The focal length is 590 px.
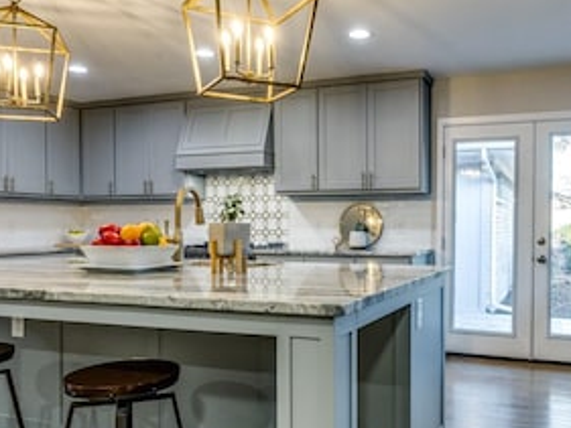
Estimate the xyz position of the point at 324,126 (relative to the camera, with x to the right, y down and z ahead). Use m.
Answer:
(0.36, -0.76, 5.14)

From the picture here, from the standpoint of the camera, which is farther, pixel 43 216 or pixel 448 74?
pixel 43 216

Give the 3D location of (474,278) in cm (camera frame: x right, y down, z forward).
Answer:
(163, 56, 484)

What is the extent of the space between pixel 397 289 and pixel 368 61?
10.0 feet

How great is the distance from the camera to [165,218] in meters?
6.20

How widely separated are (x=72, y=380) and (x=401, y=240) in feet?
11.8

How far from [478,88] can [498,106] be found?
0.78 feet

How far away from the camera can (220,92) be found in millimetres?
2199

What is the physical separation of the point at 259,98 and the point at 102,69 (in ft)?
10.5

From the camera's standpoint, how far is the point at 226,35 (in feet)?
6.63

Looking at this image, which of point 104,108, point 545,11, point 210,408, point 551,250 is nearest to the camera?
point 210,408

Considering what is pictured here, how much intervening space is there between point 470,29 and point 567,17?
1.94ft

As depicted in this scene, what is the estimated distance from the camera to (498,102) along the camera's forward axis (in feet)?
15.5

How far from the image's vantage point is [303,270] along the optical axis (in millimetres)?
2548

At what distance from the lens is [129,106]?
6167 millimetres

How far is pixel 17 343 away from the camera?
120 inches

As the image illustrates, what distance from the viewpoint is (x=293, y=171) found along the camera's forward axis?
5.27m

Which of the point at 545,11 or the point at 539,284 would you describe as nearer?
the point at 545,11

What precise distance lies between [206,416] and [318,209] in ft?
10.3

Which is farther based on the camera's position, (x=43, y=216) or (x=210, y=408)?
(x=43, y=216)

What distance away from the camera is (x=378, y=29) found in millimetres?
3805

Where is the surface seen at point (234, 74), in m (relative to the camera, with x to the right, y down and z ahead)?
(-0.16, -0.47, 2.03)

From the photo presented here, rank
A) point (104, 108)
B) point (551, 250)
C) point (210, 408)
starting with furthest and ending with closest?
point (104, 108)
point (551, 250)
point (210, 408)
